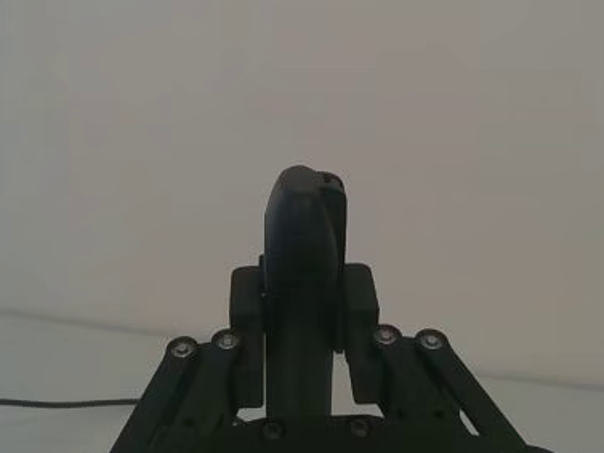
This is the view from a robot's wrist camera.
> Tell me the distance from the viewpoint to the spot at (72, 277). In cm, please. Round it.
65 centimetres.
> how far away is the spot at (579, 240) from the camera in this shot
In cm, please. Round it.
50 centimetres.
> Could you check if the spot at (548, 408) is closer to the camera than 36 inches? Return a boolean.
True
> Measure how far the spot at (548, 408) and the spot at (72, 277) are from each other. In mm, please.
460 millimetres.
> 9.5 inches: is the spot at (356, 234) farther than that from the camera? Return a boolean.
True
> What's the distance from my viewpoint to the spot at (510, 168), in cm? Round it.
49 centimetres.
